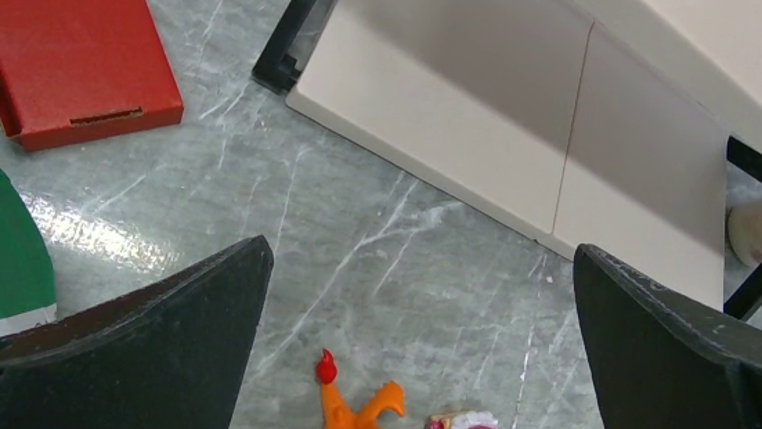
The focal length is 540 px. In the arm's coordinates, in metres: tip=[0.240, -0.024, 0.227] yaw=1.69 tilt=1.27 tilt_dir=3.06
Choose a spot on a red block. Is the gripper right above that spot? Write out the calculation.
Red block: at (85, 65)
Where the gripper would land: (233, 314)
Gap right in the image ≈ -0.101 m
Gap up in the image ≈ 0.123 m
Image right, in the arm's axes = (cos(yaw), sin(yaw)) = (cos(1.69), sin(1.69)) = (-0.119, 0.993)
Image up, in the arm's axes = (-sin(yaw), cos(yaw)) = (-0.993, -0.119)
Move = gap right × image right + gap up × image up = -0.101 × (-0.119, 0.993) + 0.123 × (-0.993, -0.119) = (-0.110, -0.115) m
Goal = tip + move = (0.240, -0.024) + (-0.110, -0.115) = (0.130, -0.139) m
Distance to move = √((-0.110)² + (-0.115)²) = 0.159 m
Lined up (within 0.02 m)? 0.159 ≥ 0.02, so no
